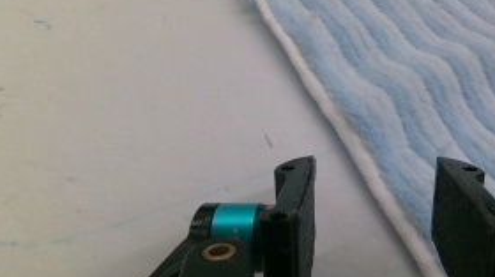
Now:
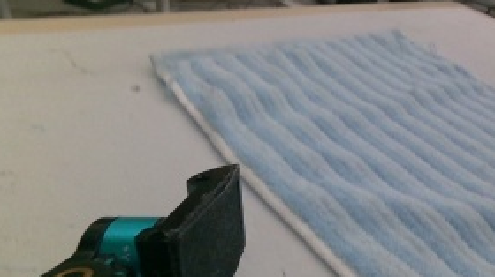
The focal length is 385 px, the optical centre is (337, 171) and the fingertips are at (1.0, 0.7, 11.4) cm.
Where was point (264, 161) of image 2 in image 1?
[379, 128]
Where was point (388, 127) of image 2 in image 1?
out of view
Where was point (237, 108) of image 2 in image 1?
[341, 43]
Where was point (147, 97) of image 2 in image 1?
out of view
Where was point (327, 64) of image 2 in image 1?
out of view
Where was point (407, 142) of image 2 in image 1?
out of view
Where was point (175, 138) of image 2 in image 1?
[245, 66]
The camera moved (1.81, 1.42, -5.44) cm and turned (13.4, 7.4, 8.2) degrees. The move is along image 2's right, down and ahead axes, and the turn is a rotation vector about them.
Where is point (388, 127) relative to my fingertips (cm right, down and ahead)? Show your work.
Same point in image 1: out of view, so can't triangulate
Depth ≈ 26.4 cm
Right of the camera = (x - centre x) · depth / focal length = (388 - 337) · 26.4 / 385 = 3.5 cm
Down from the camera = (y - centre y) · depth / focal length = (127 - 171) · 26.4 / 385 = -3.0 cm
From the fingertips = (right, down, depth) - fingertips = (3.5, -3.0, 26.4) - (1.0, 0.7, 11.4) = (2.5, -3.7, 15.0) cm
Would the fingertips close on that exact spot? no
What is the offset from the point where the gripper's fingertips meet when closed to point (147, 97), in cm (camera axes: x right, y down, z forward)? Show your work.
Same point in image 1: out of view, so can't triangulate
Depth ≈ 23.0 cm
Right of the camera = (x - centre x) · depth / focal length = (147 - 337) · 23.0 / 385 = -11.4 cm
Down from the camera = (y - centre y) · depth / focal length = (97 - 171) · 23.0 / 385 = -4.4 cm
From the fingertips = (right, down, depth) - fingertips = (-11.4, -4.4, 23.0) - (1.0, 0.7, 11.4) = (-12.4, -5.1, 11.6) cm
Would the fingertips close on that exact spot? no
